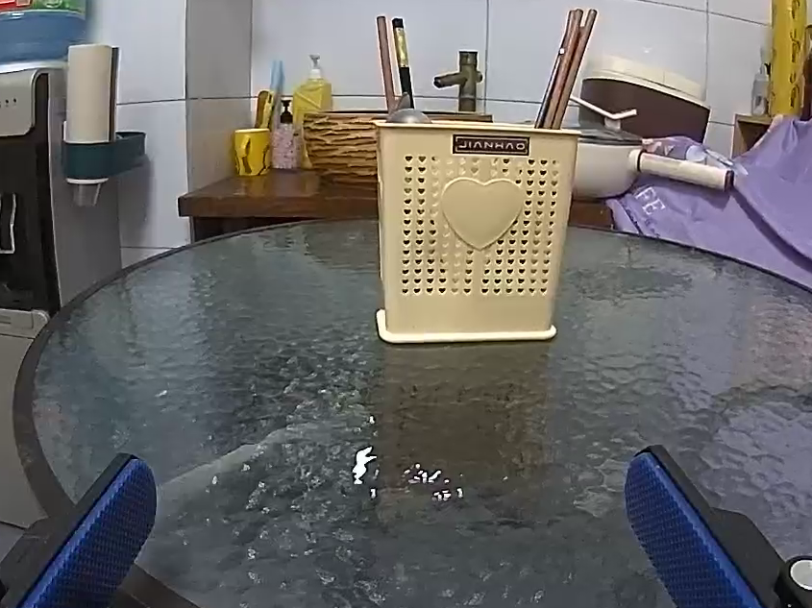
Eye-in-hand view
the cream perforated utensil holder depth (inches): 15.8
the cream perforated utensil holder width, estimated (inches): 5.2
